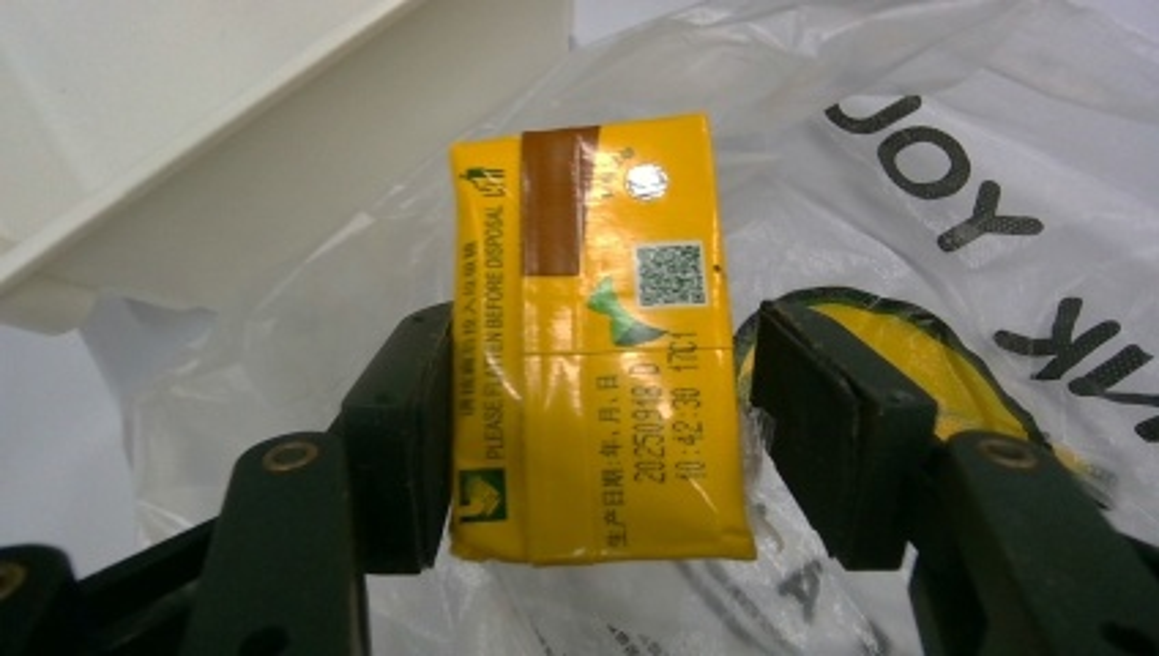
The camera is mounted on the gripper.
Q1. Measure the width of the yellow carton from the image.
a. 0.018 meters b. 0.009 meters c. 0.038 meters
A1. c

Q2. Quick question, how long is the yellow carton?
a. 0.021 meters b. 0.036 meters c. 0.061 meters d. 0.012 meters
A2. c

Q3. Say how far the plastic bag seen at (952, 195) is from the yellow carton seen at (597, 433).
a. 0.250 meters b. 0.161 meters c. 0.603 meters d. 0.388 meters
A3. b

